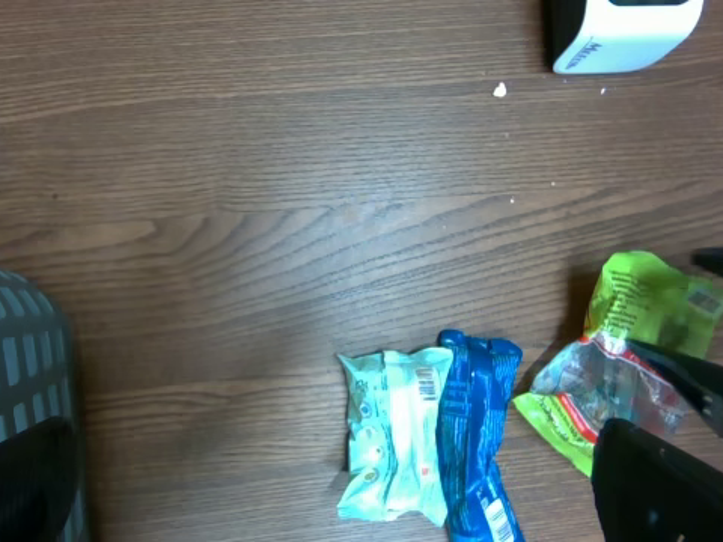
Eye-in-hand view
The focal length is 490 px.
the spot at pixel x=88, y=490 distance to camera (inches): 13
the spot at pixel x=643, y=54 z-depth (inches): 15
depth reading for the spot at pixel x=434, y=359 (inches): 14
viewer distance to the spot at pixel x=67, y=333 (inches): 13
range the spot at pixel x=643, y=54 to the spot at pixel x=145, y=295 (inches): 17
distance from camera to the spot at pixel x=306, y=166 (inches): 15
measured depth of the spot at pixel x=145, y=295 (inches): 14
